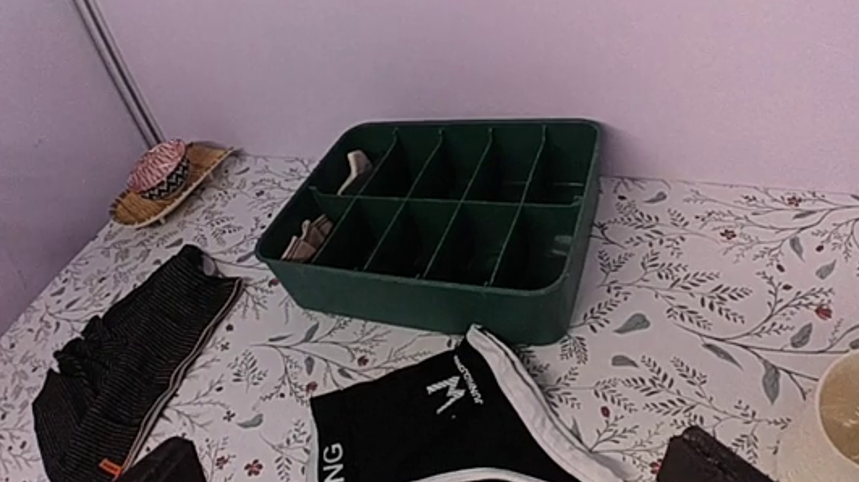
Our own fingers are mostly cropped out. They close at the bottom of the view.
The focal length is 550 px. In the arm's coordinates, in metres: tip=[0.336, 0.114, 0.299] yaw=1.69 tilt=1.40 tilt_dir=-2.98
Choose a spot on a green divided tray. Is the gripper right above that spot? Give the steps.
Green divided tray: pixel (465, 228)
Where the gripper would land: below the image
Offset right in the image ≈ -0.026 m
Offset up in the image ≈ 0.358 m
Image right, in the arm's axes = (cos(yaw), sin(yaw)) = (cos(1.69), sin(1.69)) = (-0.119, 0.993)
Image up, in the arm's axes = (-sin(yaw), cos(yaw)) = (-0.993, -0.119)
Move = offset right × image right + offset up × image up = -0.026 × (-0.119, 0.993) + 0.358 × (-0.993, -0.119) = (-0.352, -0.068) m
Goal = tip + move = (0.336, 0.114) + (-0.352, -0.068) = (-0.016, 0.046) m
Length of the move = √((-0.352)² + (-0.068)²) = 0.359 m
Lined up (within 0.02 m)? 0.359 ≥ 0.02, so no
